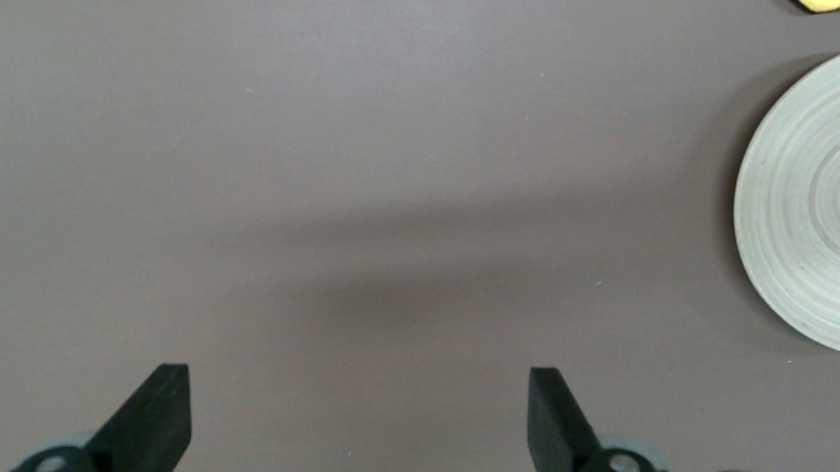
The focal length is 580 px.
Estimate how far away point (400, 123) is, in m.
0.548
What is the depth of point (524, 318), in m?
0.569
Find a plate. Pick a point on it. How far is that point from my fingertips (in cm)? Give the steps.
Where the fingertips would meet: pixel (362, 378), depth ≈ 16.4 cm
Plate: pixel (802, 176), depth ≈ 53.0 cm
Ahead = object depth − fingertip depth = 53.0 − 16.4 = 36.6 cm
Right of the fingertips ≈ 38.8 cm
Down from the fingertips ≈ -4.8 cm
Distance = √(ahead² + right² + down²) = √(36.6² + 38.8² + (-4.8)²) = 53.6 cm
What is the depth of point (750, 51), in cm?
53.6
